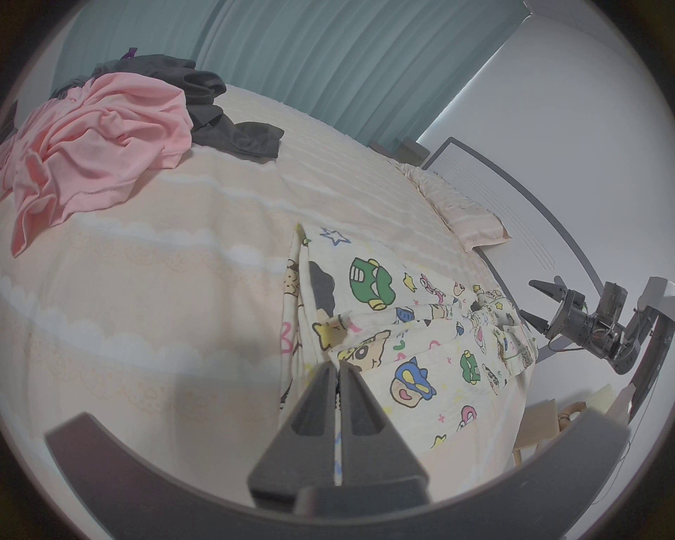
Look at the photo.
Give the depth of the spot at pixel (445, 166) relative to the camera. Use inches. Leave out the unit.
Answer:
42.9
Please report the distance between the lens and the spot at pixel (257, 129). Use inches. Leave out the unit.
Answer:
8.8
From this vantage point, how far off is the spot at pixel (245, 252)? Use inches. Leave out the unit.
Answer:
4.9
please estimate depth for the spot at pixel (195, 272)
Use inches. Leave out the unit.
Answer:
3.8
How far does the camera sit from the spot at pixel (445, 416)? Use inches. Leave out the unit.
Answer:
4.3
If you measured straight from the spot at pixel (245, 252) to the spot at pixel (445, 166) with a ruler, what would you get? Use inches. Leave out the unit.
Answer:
58.6
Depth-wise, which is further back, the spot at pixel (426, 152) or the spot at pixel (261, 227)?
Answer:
spot at pixel (426, 152)
